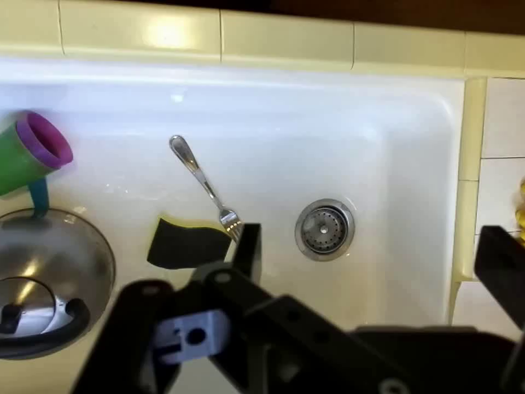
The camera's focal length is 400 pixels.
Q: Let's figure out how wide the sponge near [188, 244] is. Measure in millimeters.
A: About 70 millimeters across.
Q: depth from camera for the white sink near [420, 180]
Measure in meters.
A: The white sink near [420, 180] sits about 0.64 meters away.
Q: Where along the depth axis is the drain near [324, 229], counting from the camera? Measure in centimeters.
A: Around 71 centimeters.
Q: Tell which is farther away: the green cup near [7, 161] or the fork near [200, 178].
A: The fork is deeper.
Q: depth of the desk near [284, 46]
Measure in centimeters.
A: Looks like 45 centimeters.
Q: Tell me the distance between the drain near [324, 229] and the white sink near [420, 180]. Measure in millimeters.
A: It's about 182 millimeters.
